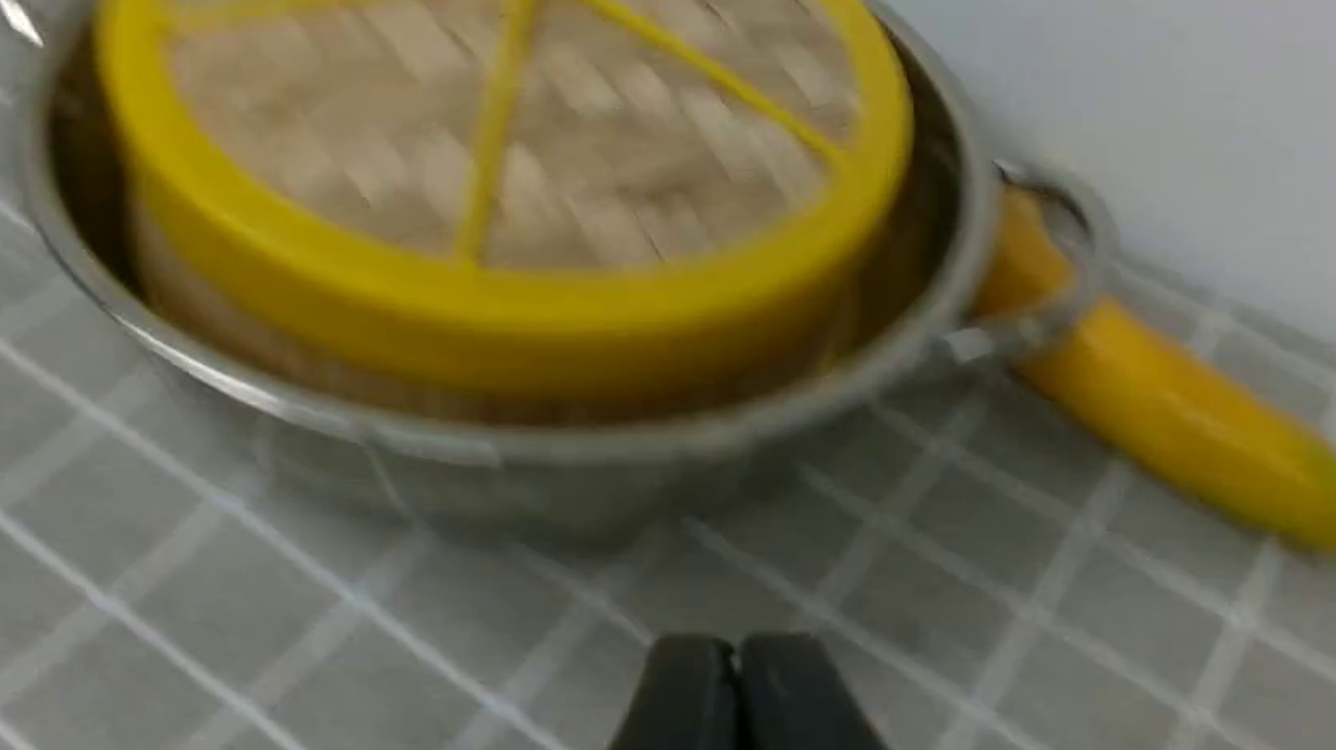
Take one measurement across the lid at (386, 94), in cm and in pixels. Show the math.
Real size ≈ 21.8 cm
Edges: (102, 41), (895, 190)
Size in pixels = √((895 - 102)² + (190 - 41)²) = 807 px
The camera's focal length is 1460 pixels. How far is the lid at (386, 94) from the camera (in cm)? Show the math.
Distance from the camera = focal length · real size / size in pixels = 1460 · 21.8 / 807 = 39.4 cm
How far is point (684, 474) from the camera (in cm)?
35.4
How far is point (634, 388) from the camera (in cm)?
35.3
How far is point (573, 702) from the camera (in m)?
0.386
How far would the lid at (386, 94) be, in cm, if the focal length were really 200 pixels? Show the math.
Distance from the camera = focal length · real size / size in pixels = 200 · 21.8 / 807 = 5.4 cm
